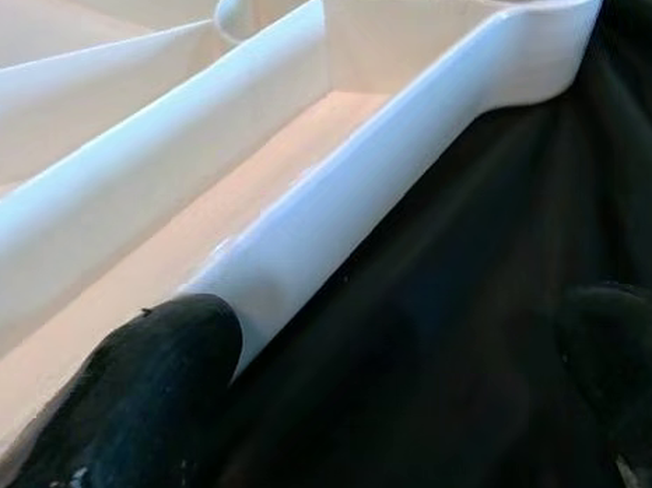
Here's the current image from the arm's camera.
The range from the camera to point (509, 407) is 0.109 m.
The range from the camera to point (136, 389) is 0.068 m.
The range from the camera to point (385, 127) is 0.126 m.
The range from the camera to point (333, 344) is 0.118 m.
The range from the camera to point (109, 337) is 0.078 m.
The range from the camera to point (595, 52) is 0.181 m.
